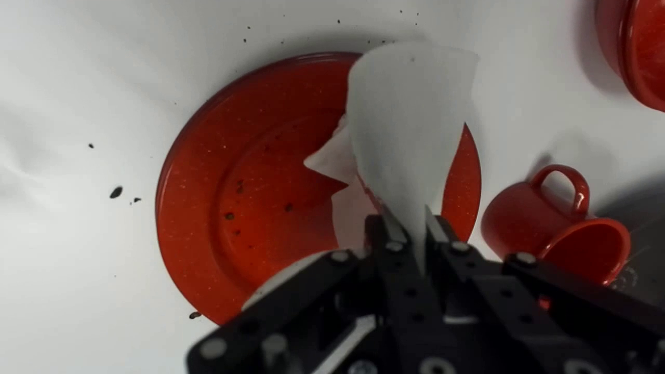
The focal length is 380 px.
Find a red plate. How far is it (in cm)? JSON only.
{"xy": [245, 206], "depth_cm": 29.9}
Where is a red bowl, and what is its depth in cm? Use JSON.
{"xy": [629, 18], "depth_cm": 28.7}
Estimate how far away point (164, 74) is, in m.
0.25
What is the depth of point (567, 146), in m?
0.37
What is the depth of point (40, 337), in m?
0.33
